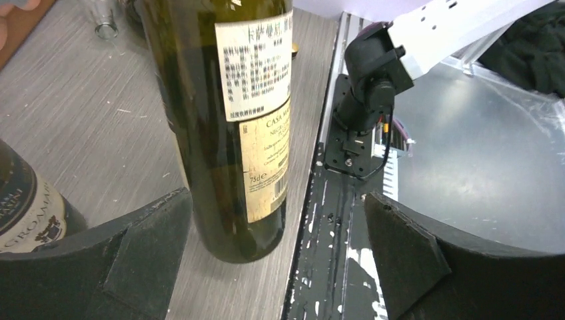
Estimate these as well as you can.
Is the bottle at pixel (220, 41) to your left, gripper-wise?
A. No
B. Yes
B.
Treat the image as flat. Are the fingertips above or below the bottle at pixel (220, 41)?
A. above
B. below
B.
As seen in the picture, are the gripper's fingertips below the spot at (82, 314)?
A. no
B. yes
A.
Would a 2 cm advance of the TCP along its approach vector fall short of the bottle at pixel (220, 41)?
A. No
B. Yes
B.
